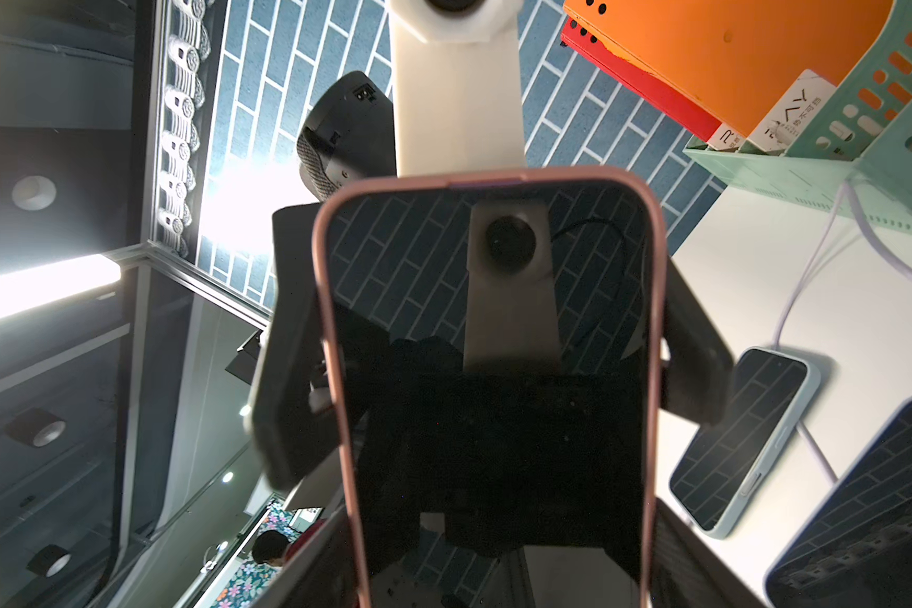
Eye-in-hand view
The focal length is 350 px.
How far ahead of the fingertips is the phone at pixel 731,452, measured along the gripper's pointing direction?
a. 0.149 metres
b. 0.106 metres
a. 0.149 metres
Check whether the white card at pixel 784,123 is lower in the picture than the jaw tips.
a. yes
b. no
b. no
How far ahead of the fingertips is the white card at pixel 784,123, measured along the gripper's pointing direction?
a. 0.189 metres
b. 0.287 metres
b. 0.287 metres
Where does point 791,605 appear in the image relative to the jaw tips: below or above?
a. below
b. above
a. below
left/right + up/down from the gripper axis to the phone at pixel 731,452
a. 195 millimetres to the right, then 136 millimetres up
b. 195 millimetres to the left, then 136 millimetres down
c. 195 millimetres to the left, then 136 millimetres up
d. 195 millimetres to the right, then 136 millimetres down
d. 195 millimetres to the right, then 136 millimetres down
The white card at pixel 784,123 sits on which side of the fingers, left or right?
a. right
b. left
a. right
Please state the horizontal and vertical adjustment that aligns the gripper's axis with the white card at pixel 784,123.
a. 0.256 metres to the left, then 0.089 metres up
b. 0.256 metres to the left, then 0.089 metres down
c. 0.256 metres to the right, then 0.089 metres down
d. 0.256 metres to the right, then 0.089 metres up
d. 0.256 metres to the right, then 0.089 metres up
